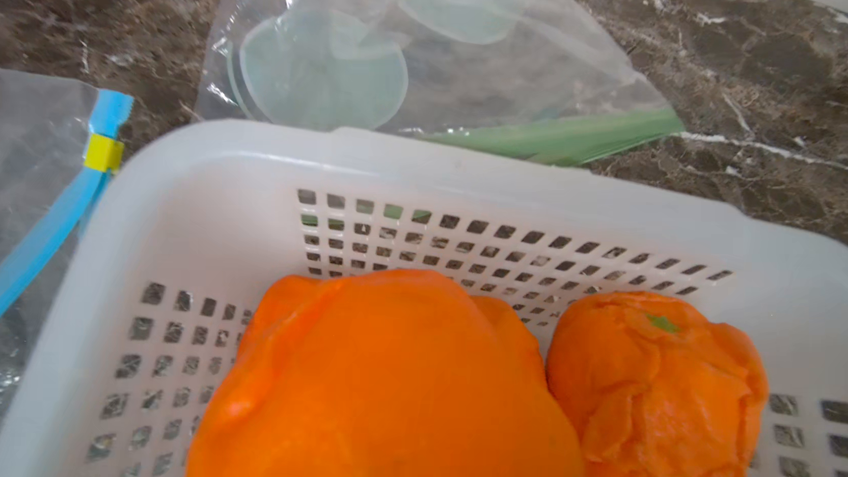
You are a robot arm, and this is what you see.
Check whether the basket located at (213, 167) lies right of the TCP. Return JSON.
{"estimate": false}

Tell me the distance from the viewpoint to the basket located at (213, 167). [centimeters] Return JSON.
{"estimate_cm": 11}

